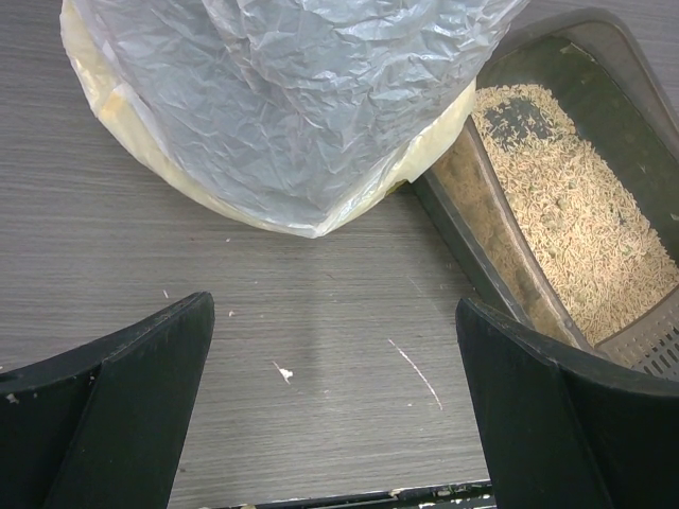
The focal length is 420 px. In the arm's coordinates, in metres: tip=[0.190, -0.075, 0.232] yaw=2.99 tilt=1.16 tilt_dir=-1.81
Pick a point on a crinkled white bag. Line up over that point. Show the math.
Crinkled white bag: at (283, 111)
Spot straight below the gripper: (281, 343)
Gap right in the image ≈ -0.020 m
Gap up in the image ≈ 0.091 m
Image right, in the arm's axes = (cos(yaw), sin(yaw)) = (cos(2.99), sin(2.99)) = (-0.989, 0.151)
Image up, in the arm's axes = (-sin(yaw), cos(yaw)) = (-0.151, -0.989)
Move = gap right * image right + gap up * image up = -0.020 * (-0.989, 0.151) + 0.091 * (-0.151, -0.989) = (0.006, -0.093) m
Target = tip + move = (0.190, -0.075) + (0.006, -0.093) = (0.196, -0.168) m
Length of the move = sqrt(0.006^2 + (-0.093)^2) = 0.093 m
Lined up already (within 0.02 m)? 0.093 >= 0.02, so no
